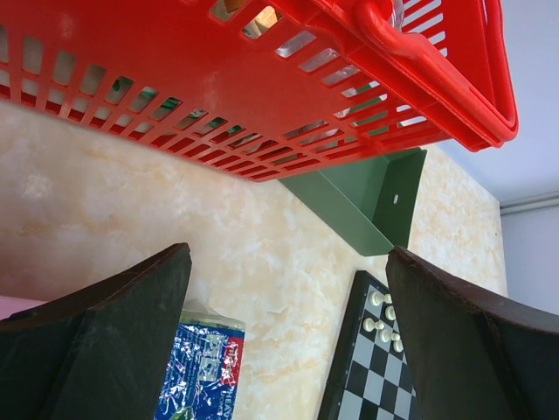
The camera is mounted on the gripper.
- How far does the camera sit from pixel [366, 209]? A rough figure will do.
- ~19 in
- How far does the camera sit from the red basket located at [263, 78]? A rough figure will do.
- ~7 in
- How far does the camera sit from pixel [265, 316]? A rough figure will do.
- ~14 in
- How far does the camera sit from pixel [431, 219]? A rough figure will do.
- ~24 in
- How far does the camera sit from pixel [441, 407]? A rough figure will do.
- ~4 in
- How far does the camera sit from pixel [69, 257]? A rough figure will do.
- ~10 in
